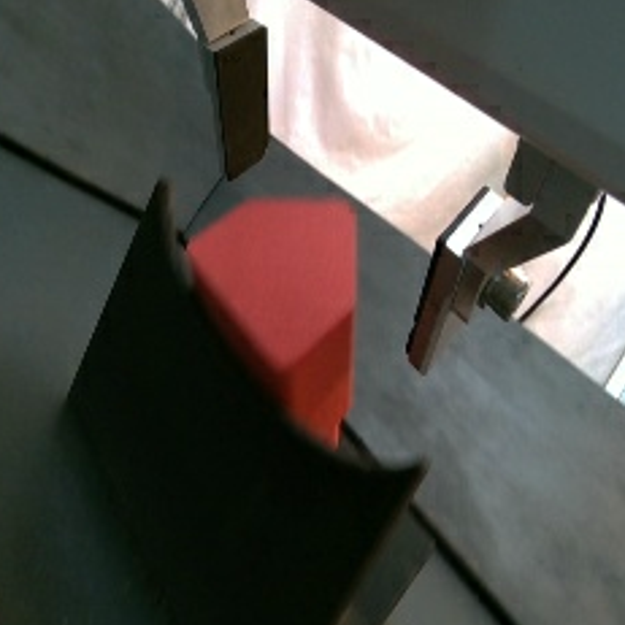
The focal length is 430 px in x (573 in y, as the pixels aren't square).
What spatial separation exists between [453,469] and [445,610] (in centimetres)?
10.0

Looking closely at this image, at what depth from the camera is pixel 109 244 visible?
32.7cm

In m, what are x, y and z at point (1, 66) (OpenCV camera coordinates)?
(-0.246, -0.146, 0.327)

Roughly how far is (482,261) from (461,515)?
0.243 meters

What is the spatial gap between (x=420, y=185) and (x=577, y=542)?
0.373 metres

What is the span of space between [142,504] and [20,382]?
0.203ft

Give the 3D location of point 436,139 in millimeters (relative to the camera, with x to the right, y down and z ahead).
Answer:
(167, -174, 577)

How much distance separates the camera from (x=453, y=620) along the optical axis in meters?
0.235

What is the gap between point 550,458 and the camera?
33.5 cm

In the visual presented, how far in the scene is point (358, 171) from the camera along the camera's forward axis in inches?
24.36

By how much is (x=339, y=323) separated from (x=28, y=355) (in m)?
0.131

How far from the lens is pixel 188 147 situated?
499mm

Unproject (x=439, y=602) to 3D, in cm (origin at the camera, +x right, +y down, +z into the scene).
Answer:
(7.3, 12.5, 24.2)

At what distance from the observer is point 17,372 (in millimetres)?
155

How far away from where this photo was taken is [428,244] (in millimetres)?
549

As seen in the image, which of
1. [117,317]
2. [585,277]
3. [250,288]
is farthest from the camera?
[585,277]

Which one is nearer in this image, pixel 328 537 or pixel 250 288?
pixel 328 537

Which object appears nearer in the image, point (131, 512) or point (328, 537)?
point (328, 537)

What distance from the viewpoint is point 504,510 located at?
0.310 meters

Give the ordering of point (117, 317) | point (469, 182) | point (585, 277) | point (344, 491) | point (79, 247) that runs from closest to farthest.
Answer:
point (344, 491) < point (117, 317) < point (79, 247) < point (585, 277) < point (469, 182)

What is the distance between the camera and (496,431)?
0.346 metres

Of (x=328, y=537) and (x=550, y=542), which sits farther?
(x=550, y=542)

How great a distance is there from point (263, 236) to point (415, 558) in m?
0.123
